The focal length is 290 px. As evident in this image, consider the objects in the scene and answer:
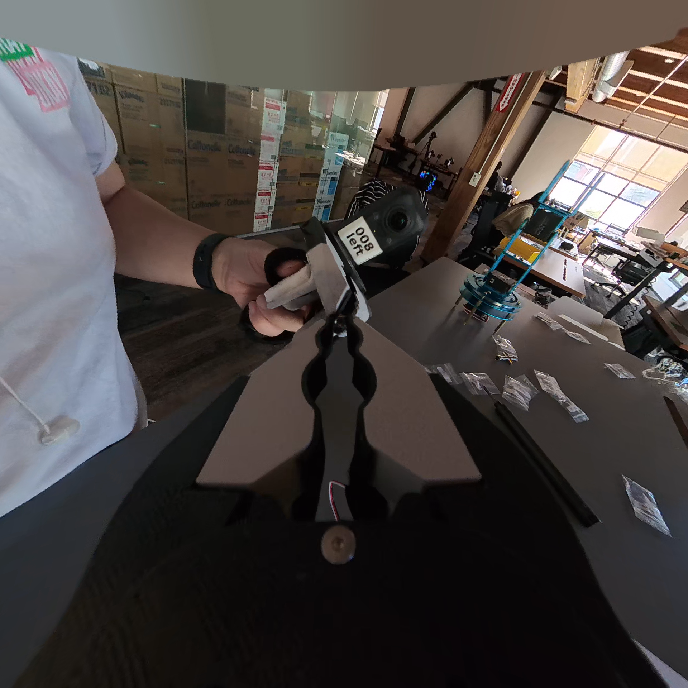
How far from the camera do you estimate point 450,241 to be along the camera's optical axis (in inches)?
144.67

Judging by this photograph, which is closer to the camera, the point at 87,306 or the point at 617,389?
the point at 87,306

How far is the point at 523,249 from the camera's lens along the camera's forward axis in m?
2.41

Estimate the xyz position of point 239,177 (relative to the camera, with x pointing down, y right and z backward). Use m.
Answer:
(-1.453, -0.915, -2.520)

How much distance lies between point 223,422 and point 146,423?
12.78 inches

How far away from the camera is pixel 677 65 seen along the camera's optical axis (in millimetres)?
4081

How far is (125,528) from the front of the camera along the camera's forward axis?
5.6 centimetres

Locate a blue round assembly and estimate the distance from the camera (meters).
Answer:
(491,294), 0.550 meters

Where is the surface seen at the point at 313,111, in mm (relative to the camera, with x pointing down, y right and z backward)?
(-2252, -297, -2793)

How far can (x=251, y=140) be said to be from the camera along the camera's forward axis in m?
2.42

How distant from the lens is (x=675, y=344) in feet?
6.74

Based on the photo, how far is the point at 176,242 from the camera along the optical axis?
29.3 centimetres

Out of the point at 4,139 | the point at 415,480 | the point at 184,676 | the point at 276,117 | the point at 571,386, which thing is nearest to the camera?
the point at 184,676

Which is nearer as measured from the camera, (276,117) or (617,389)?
(617,389)

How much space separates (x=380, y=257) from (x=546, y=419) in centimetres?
182.6

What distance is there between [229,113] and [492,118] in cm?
256.3

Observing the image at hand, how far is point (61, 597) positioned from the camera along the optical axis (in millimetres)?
170

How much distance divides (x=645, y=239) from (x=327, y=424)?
5707 millimetres
